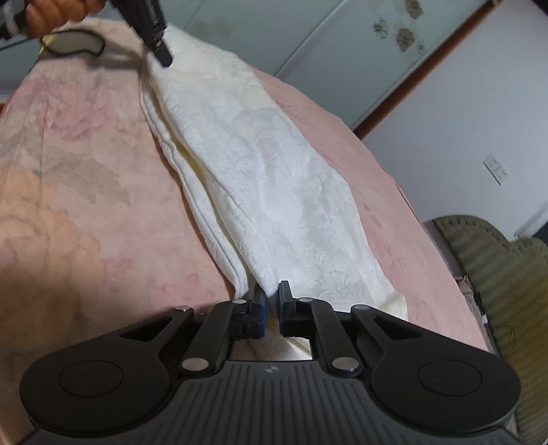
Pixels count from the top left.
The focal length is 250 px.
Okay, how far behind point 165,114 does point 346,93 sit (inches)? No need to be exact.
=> I'd say 43 inches.
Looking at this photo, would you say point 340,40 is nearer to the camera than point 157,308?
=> No.
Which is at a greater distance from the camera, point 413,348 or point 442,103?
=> Point 442,103 is the more distant one.
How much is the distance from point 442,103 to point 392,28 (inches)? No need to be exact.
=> Approximately 25 inches.
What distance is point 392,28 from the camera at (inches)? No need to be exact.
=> Around 36 inches.
